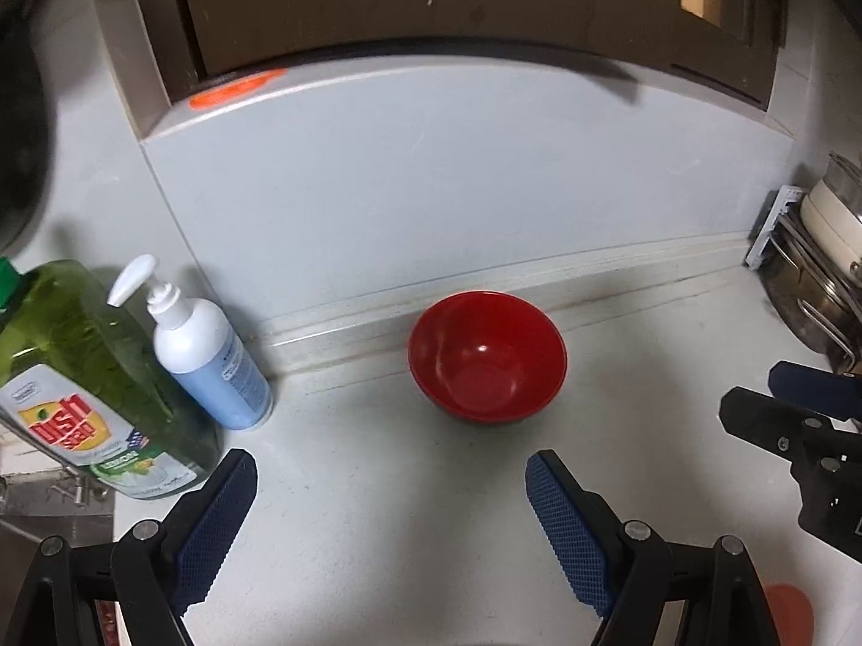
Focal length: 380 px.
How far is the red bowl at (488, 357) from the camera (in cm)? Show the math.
Real size ≈ 12.1 cm
Edge pixels: (408, 357), (567, 357)
Apparent size = 567 - 408 = 159 px
Depth = focal length * real size / apparent size = 380 * 12.1 / 159 = 28.9 cm
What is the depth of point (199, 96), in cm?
19.0
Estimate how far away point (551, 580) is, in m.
0.22
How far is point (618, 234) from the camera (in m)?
0.32
